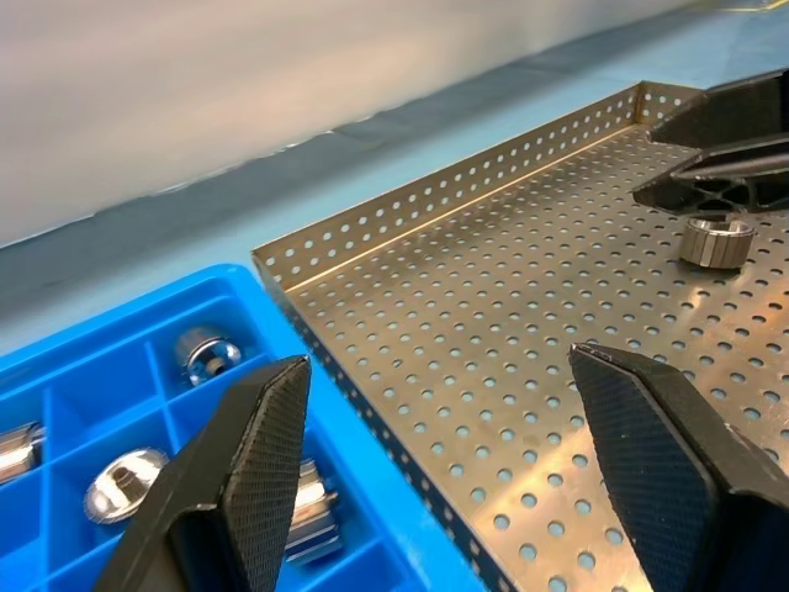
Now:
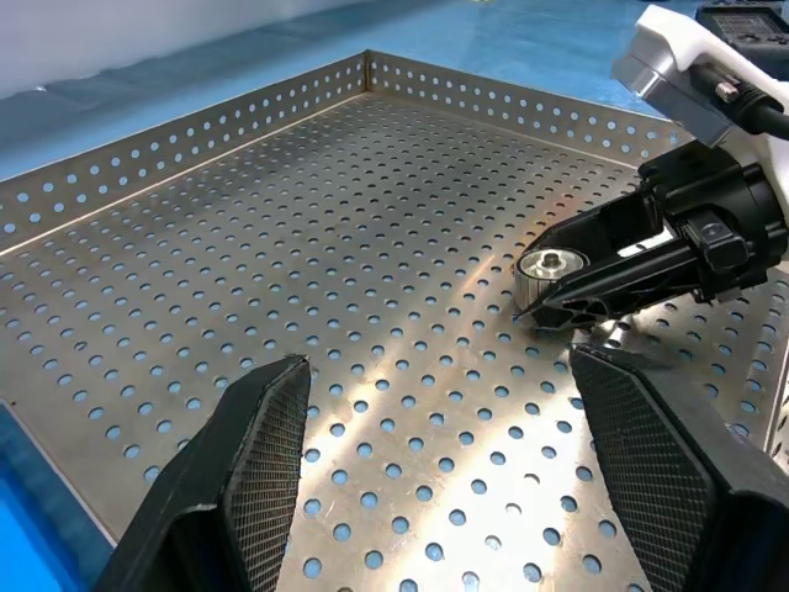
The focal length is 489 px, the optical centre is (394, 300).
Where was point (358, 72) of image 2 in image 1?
[629, 104]
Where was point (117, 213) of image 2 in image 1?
[396, 251]
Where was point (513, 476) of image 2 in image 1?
out of view
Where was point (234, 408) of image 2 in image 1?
on the gripper
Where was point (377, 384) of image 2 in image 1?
hidden
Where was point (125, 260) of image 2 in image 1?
[406, 298]
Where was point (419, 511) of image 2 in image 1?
out of view
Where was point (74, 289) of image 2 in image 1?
[365, 322]
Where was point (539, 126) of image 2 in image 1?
out of view
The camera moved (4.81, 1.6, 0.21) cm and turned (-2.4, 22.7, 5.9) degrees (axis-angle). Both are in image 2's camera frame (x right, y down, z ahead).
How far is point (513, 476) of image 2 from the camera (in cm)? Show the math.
Same point in image 1: out of view, so can't triangulate
Depth ≈ 19.7 cm
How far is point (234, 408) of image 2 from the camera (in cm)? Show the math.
Same point in image 1: it moves with the camera, so can't triangulate
Depth ≈ 7.8 cm
